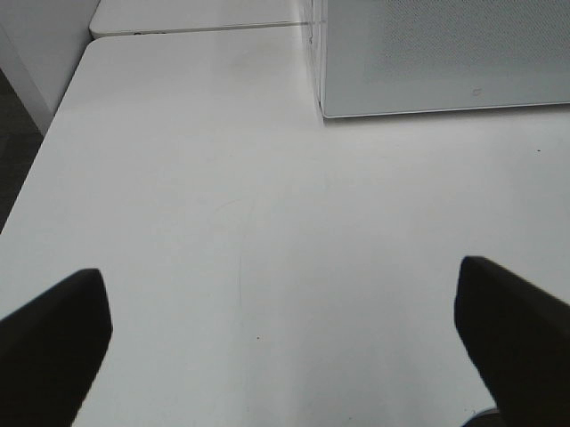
Is the camera closer to the table at (223, 178) than to the point at (250, 295)?
nope
Compare the depth of the point at (285, 262) and the point at (565, 372). Which is farther?
the point at (285, 262)
What distance is there between the point at (155, 177) and the table at (223, 178)?
approximately 3.1 in
How far from the camera would you say the point at (175, 312) is?
approximately 15.6 in
Along the viewing direction, how far away is the point at (69, 303)?
approximately 4.0 in
